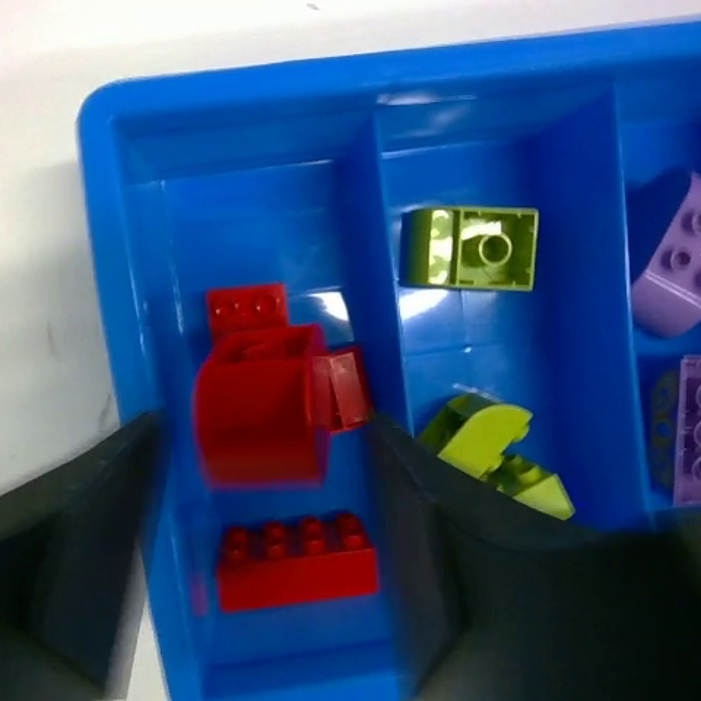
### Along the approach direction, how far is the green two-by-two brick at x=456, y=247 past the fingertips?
Approximately 10 centimetres

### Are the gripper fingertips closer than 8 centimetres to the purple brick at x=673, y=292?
Nope

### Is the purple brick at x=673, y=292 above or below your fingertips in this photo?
Above

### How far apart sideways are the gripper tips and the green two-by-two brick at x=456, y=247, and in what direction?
Right by 7 centimetres

